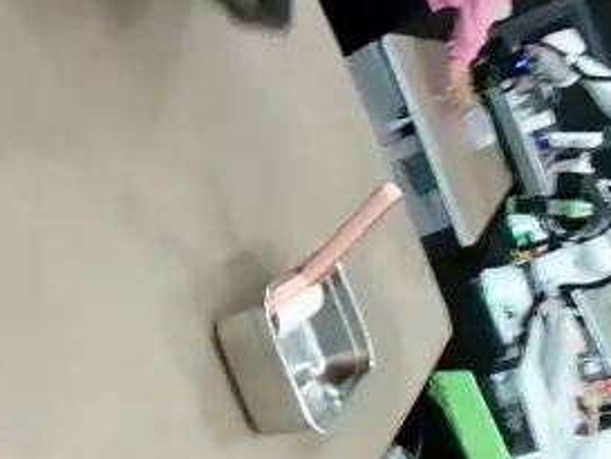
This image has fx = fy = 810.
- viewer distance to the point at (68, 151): 54.7 cm
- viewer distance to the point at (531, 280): 217.8 cm
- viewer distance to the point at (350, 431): 80.8 cm
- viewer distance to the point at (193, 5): 81.2 cm
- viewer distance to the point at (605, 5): 470.4 cm
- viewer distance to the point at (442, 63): 270.0 cm
